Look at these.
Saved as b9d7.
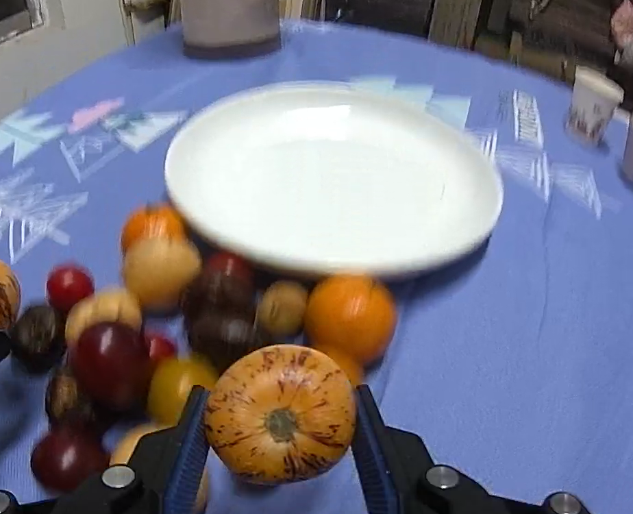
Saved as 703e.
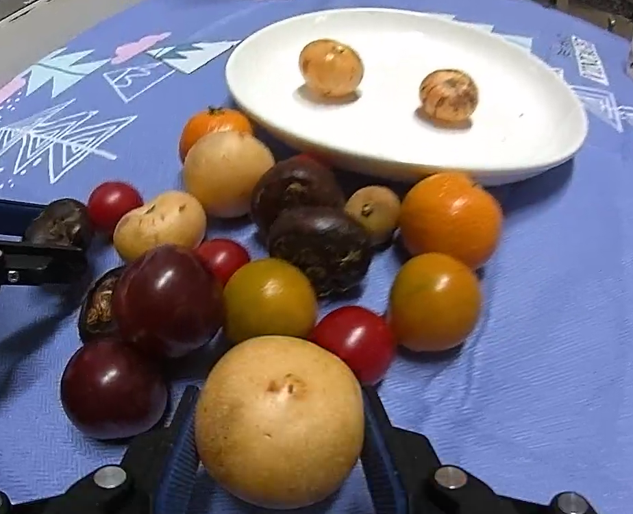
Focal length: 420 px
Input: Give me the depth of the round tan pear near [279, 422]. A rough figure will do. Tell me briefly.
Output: 9 cm.
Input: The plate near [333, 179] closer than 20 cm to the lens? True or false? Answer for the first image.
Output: False
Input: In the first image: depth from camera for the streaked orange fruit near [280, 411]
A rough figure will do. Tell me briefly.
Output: Its depth is about 10 cm.
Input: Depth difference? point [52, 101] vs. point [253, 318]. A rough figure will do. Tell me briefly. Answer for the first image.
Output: 28 cm farther.
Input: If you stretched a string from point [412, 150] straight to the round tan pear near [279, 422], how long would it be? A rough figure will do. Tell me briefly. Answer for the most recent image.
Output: Estimated: 20 cm.
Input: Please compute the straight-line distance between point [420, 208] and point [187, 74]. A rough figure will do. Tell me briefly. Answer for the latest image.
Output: Best guess: 28 cm.
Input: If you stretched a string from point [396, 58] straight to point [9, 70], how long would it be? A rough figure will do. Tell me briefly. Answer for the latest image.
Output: approx 127 cm
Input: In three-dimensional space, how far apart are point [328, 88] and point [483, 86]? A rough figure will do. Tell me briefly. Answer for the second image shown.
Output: Close to 14 cm.
